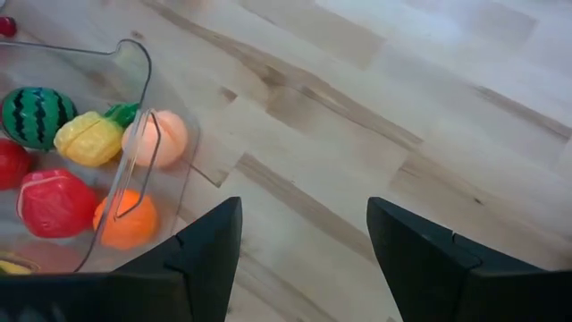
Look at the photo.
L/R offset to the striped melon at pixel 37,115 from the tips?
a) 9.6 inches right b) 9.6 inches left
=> b) 9.6 inches left
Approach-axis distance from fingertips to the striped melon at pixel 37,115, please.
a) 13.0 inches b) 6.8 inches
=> b) 6.8 inches
